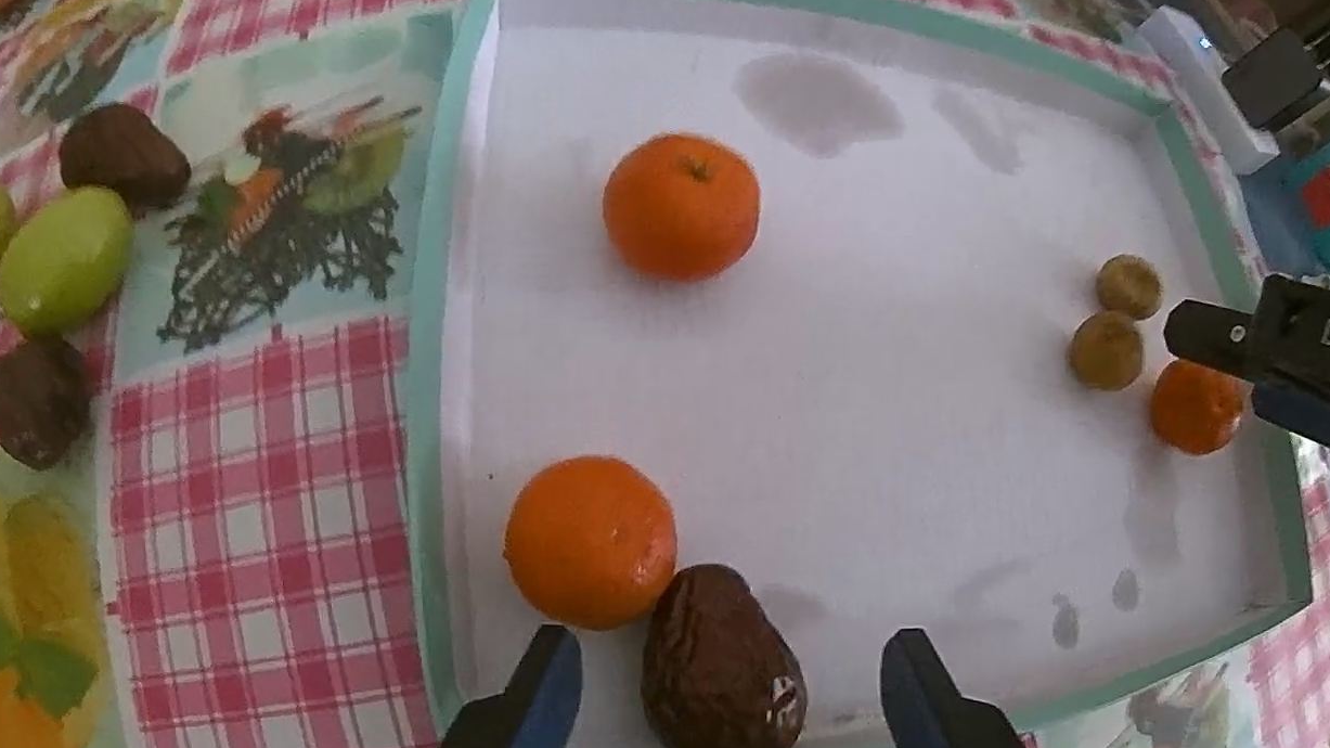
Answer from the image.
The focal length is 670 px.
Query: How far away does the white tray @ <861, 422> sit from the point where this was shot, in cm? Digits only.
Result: 17.8
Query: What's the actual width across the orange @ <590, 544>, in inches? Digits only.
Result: 1.4
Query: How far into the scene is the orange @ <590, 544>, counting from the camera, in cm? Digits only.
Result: 12.6
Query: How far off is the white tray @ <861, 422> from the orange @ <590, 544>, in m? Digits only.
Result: 0.086
